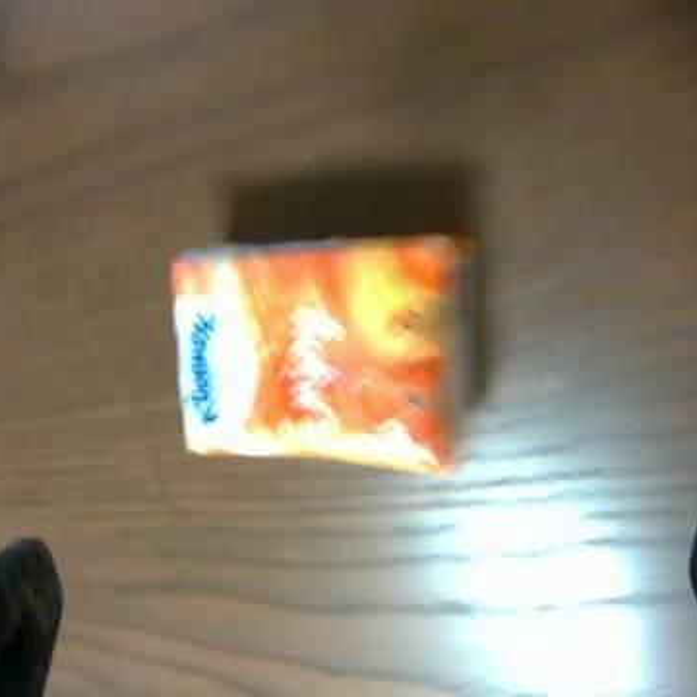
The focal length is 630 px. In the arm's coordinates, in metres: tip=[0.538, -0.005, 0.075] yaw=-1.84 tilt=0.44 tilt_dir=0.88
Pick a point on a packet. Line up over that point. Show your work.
Packet: pixel (320, 357)
Going straight down, the gripper lands at: (452, 444)
Offset right in the picture ≈ -0.032 m
Offset up in the picture ≈ 0.017 m
Picture right, in the arm's axes = (cos(yaw), sin(yaw)) = (cos(-1.84), sin(-1.84)) = (-0.266, -0.964)
Picture up, in the arm's axes = (-sin(yaw), cos(yaw)) = (0.964, -0.266)
Move = offset right · picture right + offset up · picture up = -0.032 · (-0.266, -0.964) + 0.017 · (0.964, -0.266) = (0.025, 0.026) m
New position = tip + move = (0.538, -0.005) + (0.025, 0.026) = (0.563, 0.021) m
Distance to move = √(0.025² + 0.026²) = 0.036 m
Already lined up (within 0.02 m)? 0.036 ≥ 0.02, so no
